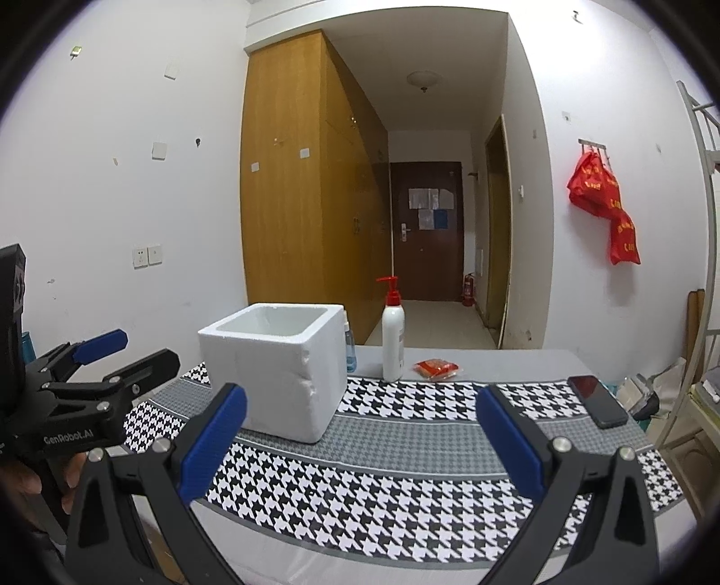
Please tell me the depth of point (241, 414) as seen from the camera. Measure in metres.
~0.100 m.
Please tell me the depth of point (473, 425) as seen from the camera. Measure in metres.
~0.369 m.
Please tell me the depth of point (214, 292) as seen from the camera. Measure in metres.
~1.456 m.
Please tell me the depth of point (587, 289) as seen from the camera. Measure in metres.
~1.104 m.
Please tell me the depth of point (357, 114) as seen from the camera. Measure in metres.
~2.069 m.
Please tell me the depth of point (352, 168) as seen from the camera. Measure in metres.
~2.010 m.
